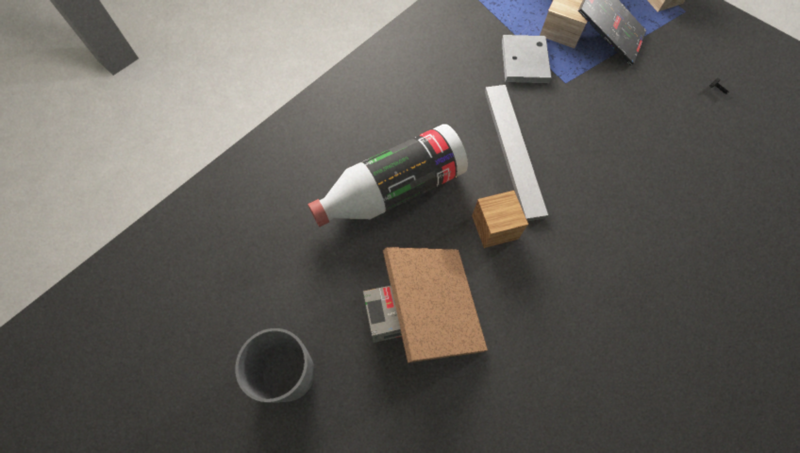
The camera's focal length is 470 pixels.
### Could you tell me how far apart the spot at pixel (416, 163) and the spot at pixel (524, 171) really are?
0.152 m

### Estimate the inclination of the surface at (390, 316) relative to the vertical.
90°

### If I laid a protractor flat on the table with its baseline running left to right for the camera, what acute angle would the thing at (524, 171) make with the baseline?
80°

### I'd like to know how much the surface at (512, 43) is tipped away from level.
0°

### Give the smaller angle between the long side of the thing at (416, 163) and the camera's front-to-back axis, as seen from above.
59°

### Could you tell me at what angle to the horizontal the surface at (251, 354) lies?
87°

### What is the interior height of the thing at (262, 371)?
0.072 m

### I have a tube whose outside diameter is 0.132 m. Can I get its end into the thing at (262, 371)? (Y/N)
N

